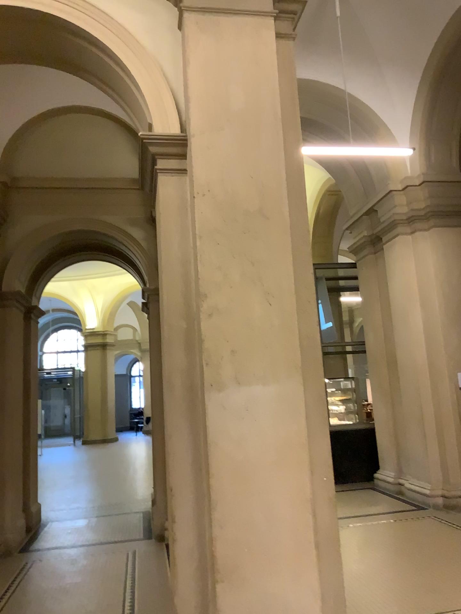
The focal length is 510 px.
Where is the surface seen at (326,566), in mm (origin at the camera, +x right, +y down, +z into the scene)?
(519, 1422, 2738)

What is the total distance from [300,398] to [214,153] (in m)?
1.44

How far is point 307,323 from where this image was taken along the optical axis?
2.93 m

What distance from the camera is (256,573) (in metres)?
2.48

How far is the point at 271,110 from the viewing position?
3.00 metres

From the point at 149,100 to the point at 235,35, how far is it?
0.64m

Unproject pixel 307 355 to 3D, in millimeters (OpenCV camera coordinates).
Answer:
(439, 308, 2885)

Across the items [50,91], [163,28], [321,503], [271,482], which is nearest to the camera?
[271,482]

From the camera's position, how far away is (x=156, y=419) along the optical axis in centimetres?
287

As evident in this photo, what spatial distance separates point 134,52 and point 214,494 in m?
2.54

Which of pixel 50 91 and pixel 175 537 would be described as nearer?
pixel 175 537

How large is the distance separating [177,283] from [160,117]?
1002 millimetres

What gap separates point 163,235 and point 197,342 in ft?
2.30

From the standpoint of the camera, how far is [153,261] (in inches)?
117

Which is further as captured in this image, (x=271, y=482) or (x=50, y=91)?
(x=50, y=91)

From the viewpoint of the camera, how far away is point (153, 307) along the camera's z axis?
2.94 m

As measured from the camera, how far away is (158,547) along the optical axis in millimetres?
3357

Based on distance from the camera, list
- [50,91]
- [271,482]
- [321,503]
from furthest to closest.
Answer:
1. [50,91]
2. [321,503]
3. [271,482]

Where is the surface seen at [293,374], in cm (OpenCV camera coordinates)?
(34, 39, 273)

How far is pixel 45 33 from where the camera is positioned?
3.20 meters

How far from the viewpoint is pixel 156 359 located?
2.89 m

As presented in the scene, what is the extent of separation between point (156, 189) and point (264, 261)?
800 mm

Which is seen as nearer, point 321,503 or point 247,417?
point 247,417
